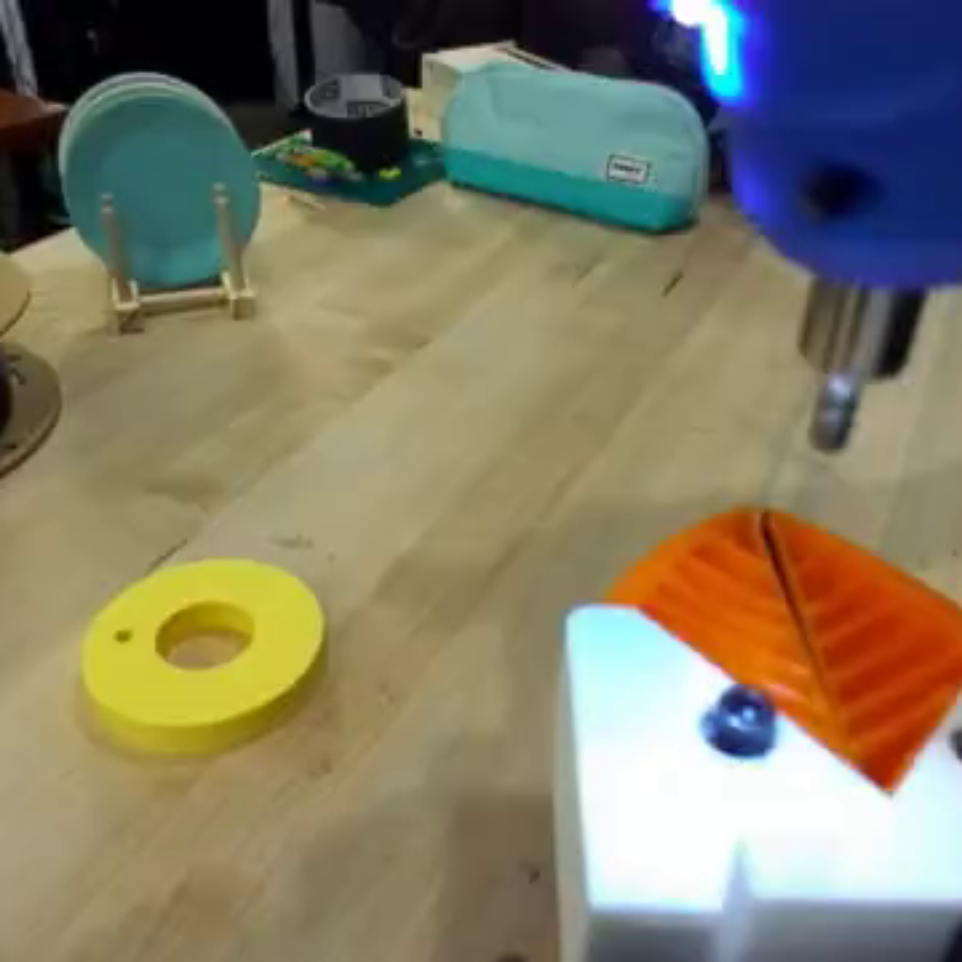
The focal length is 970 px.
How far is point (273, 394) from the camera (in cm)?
54.3
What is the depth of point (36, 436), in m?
0.493
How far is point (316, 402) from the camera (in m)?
0.537
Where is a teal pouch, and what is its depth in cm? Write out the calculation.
Location: (573, 142)
Endpoints: (448, 114), (706, 169)
Size in the image = sqrt((706 - 448)^2 + (169 - 114)^2) = 264 px
True size ≈ 22.1 cm
Distance from the camera = focal length * true size / size in the image = 970 * 22.1 / 264 = 81.2 cm
